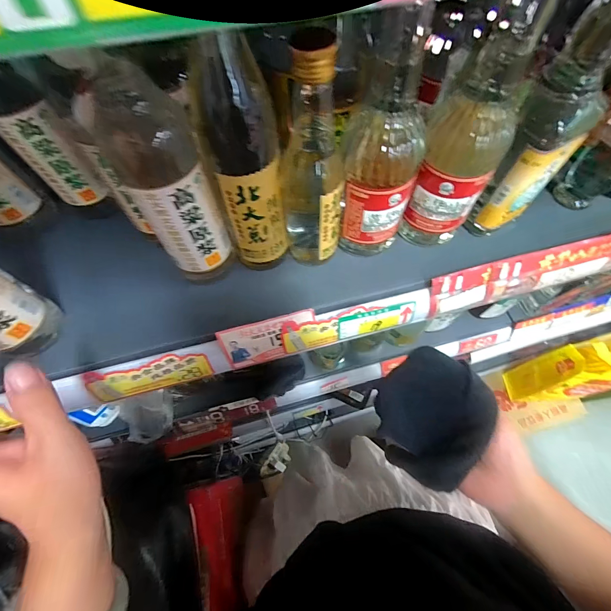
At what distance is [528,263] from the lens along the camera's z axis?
34.9 centimetres

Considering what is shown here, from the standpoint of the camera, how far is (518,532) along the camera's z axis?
0.29m

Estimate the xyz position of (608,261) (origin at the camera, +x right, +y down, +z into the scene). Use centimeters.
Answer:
(36.8, -5.3, 37.9)

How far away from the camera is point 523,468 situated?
28.1cm

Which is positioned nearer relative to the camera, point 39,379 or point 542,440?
point 39,379

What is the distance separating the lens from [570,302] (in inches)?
25.95

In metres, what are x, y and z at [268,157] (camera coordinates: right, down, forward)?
(-0.029, -0.115, 0.243)

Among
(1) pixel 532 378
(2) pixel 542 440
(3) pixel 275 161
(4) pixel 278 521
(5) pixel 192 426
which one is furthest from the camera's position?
(2) pixel 542 440

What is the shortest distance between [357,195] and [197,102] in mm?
147

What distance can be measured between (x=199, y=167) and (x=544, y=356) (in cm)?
123.9

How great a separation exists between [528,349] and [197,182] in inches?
58.53

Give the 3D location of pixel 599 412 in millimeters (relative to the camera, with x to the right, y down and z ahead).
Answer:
(1143, 416, 1217)

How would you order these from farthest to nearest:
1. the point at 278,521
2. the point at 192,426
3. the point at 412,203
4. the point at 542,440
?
the point at 542,440 → the point at 192,426 → the point at 278,521 → the point at 412,203

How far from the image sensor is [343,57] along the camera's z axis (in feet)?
0.84

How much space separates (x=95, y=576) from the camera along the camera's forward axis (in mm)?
224

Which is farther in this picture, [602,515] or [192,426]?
[602,515]

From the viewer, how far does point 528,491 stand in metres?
0.28

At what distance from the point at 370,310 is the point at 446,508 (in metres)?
0.31

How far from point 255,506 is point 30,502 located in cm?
56.4

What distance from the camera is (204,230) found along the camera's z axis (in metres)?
0.28

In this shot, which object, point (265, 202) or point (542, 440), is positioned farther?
point (542, 440)

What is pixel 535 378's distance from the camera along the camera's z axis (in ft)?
3.63

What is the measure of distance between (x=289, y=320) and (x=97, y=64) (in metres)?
0.23
